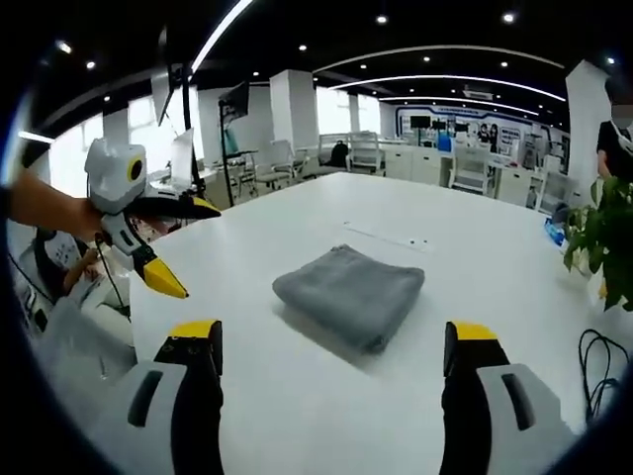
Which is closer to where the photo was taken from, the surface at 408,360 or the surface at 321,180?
the surface at 408,360

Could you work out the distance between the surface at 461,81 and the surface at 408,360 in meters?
6.984 meters

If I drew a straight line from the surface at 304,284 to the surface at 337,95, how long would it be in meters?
6.791 meters

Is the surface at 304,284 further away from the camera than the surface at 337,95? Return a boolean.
false

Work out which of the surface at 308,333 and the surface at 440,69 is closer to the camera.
the surface at 308,333

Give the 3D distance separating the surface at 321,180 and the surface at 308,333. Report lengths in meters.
0.922 meters

